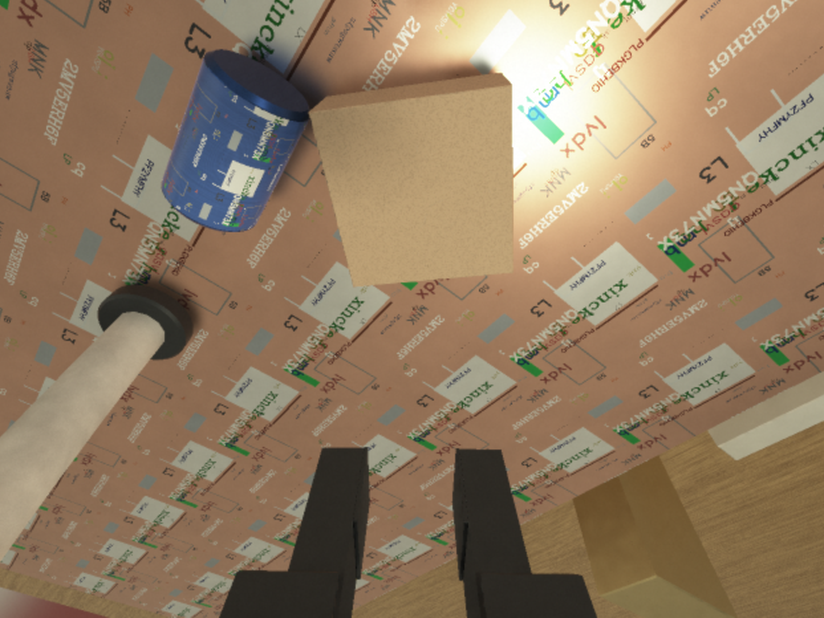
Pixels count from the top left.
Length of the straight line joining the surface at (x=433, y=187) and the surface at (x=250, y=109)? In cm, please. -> 13 cm
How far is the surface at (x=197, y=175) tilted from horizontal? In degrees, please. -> 11 deg
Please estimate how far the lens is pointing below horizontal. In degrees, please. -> 54 deg
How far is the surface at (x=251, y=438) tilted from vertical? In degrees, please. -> 90 deg
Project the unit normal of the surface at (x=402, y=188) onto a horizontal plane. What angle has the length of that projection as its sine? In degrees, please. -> 0 deg
